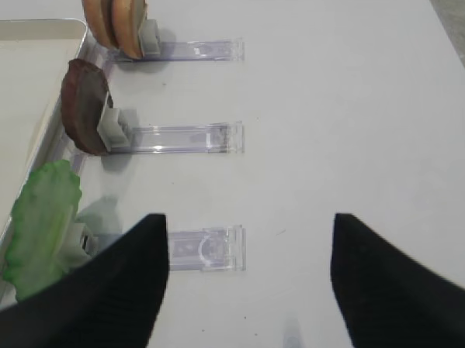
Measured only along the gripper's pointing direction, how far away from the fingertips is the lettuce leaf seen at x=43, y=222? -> 13.0 centimeters
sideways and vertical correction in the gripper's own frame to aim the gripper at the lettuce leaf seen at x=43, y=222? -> left: 14.4 centimeters; down: 7.2 centimeters
